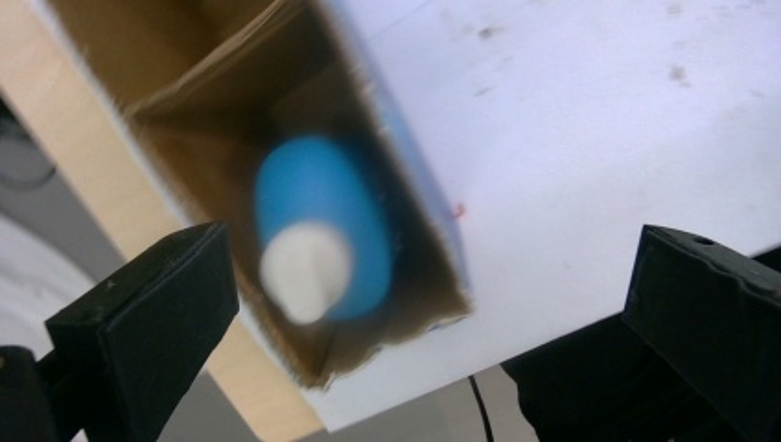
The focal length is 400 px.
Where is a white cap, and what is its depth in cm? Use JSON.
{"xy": [308, 255], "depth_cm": 14.0}
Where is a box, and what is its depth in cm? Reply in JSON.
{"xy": [229, 76], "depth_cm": 18.5}
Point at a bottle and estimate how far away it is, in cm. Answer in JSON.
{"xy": [326, 238], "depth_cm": 14.4}
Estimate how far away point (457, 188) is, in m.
0.328
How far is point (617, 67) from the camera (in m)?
0.295
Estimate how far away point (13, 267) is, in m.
1.128
